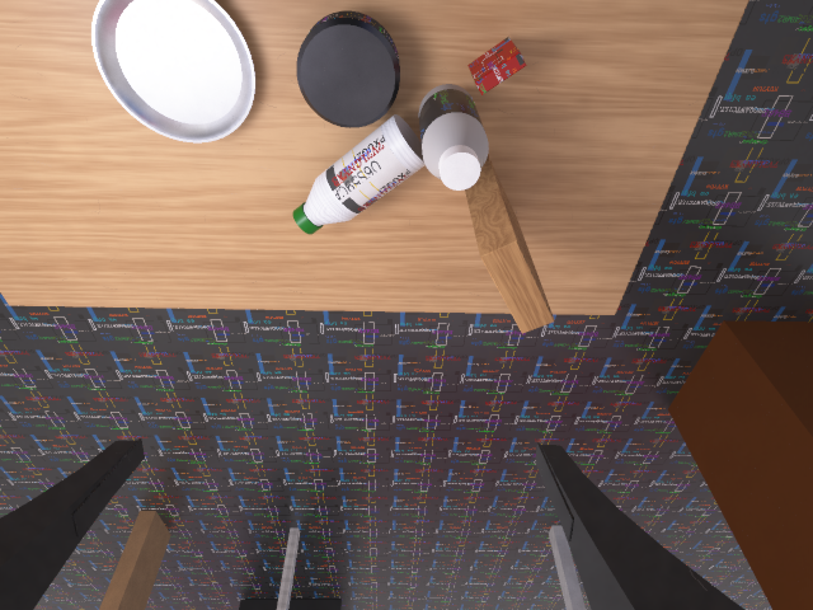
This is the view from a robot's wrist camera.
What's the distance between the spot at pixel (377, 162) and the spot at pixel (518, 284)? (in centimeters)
16.7 centimetres.

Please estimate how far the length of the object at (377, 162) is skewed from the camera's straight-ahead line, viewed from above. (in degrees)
53 deg.

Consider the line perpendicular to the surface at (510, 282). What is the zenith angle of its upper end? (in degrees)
0 deg.

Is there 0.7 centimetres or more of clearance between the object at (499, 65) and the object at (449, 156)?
Yes.

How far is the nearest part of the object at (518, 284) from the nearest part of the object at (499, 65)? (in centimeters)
6.5 centimetres.

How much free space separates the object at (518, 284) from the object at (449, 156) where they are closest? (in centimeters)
1.9 centimetres.

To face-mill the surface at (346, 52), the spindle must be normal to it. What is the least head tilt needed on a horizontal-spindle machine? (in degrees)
90 deg.

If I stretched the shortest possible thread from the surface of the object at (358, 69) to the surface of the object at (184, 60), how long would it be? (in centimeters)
3.9 centimetres.

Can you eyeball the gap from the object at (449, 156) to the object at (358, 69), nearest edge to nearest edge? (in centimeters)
2.6 centimetres.

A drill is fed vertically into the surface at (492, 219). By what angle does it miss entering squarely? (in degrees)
90 deg.

